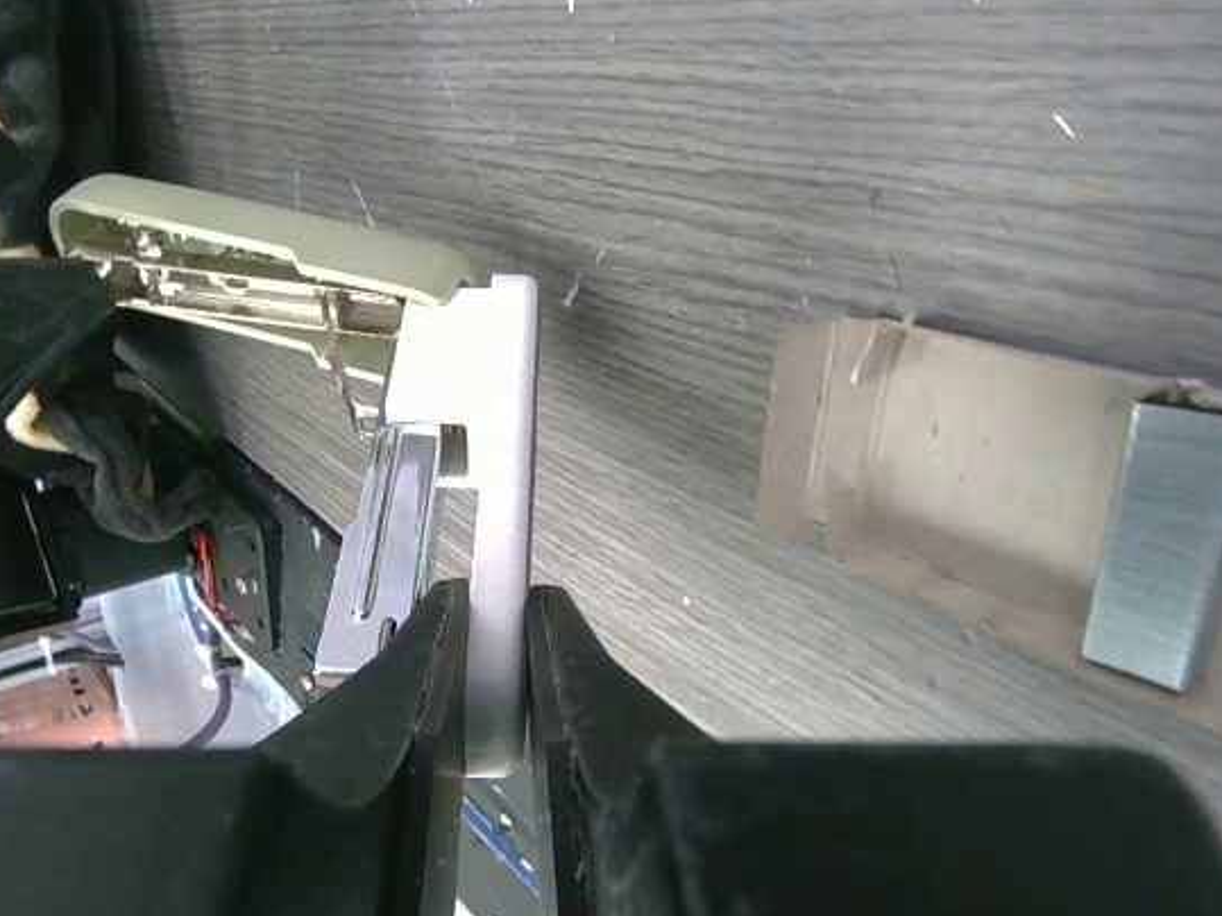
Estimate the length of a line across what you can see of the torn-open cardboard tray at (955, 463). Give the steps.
True size: about 4.2 cm
Opposite edges: (993, 633), (1053, 358)
Size in pixels = sqrt((1053 - 993)^2 + (633 - 358)^2) = 281 px
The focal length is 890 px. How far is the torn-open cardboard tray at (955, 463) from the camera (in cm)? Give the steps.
Distance = focal length * true size / size in pixels = 890 * 4.2 / 281 = 13.3 cm
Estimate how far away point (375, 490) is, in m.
0.16
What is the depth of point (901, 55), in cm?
12.9
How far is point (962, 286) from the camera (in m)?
0.13
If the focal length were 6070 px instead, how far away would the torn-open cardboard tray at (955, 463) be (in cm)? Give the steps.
Distance = focal length * true size / size in pixels = 6070 * 4.2 / 281 = 90.7 cm
